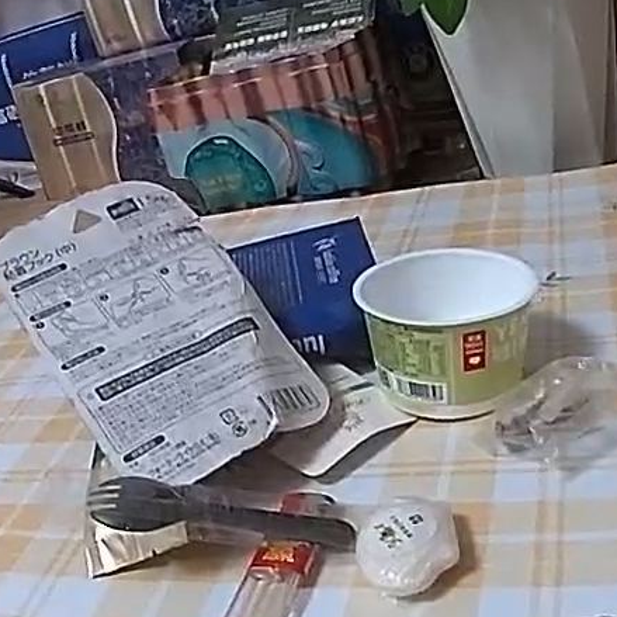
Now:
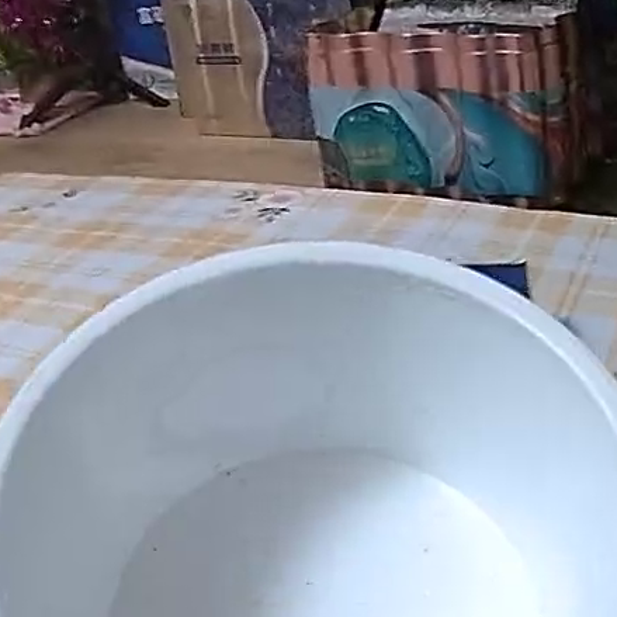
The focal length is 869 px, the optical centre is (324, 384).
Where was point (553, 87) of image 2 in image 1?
[362, 90]
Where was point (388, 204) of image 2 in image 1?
[243, 217]
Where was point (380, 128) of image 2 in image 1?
[223, 158]
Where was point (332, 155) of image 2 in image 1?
[187, 191]
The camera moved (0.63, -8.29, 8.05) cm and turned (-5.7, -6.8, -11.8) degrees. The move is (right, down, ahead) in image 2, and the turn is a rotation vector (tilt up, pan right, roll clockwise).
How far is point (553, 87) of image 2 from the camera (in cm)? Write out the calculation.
Same point in image 1: (362, 90)
Lens distortion: too large to triangulate
Depth ≈ 58.9 cm
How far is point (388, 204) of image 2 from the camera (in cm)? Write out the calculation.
Same point in image 1: (243, 217)
Lens distortion: small
With the camera's turn undone = (243, 217) rotated by (5.7, 6.8, 11.8) degrees = (391, 123)
Disparity in y = 123 - 204 = -81 px
Pixels from centre = 123 - 384 = -261 px
Depth = (focal length * move down - pixels from centre * move ahead) / disparity = (869 * (-8.29) - (-261) * 8.05) / (-81) = (-7204.01 - (-2101.05)) / (-81) = -5102.96 / (-81) = 63.0 cm
